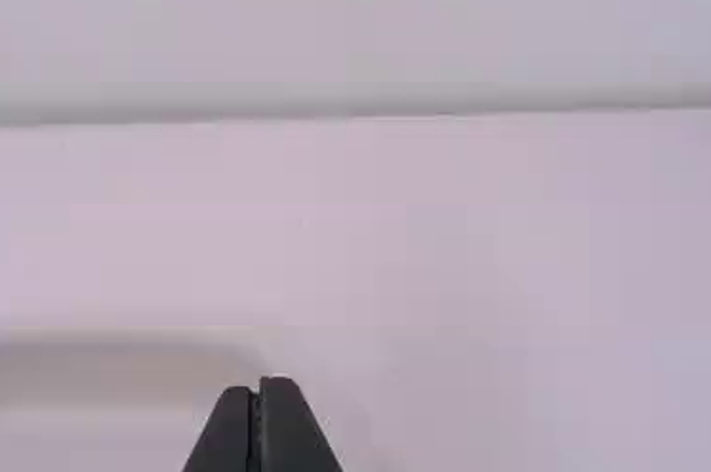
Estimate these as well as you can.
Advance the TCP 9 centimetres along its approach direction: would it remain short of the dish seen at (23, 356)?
yes
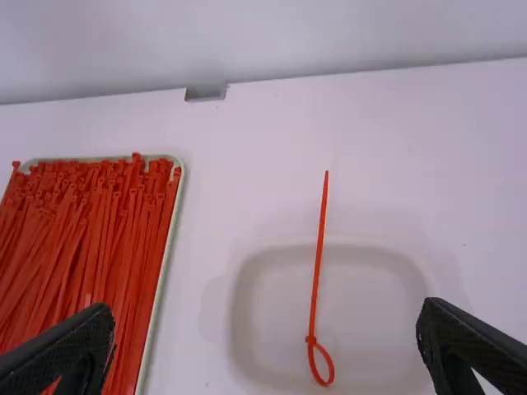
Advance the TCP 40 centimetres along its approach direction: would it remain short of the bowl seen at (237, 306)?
no
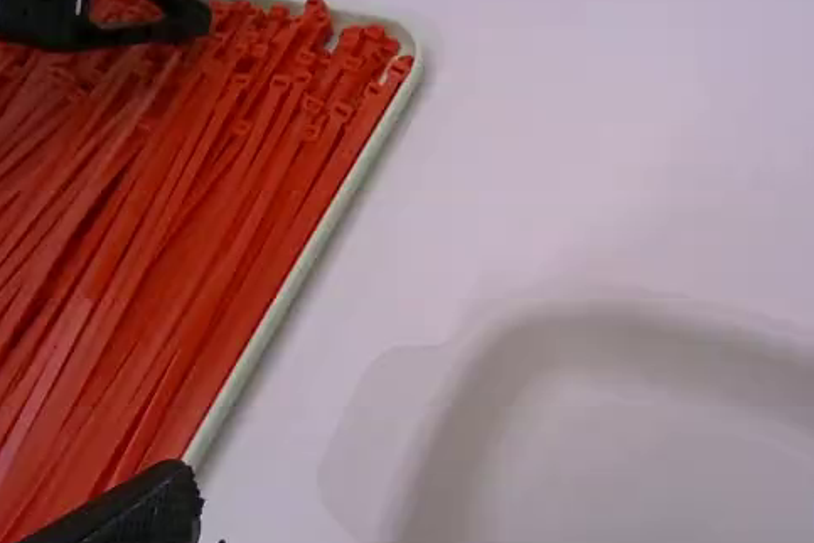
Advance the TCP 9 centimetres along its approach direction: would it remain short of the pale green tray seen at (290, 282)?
yes
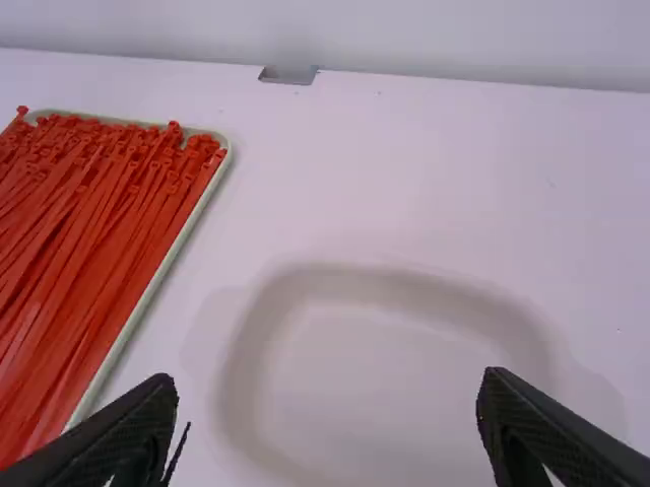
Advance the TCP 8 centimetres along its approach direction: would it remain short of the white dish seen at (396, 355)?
yes
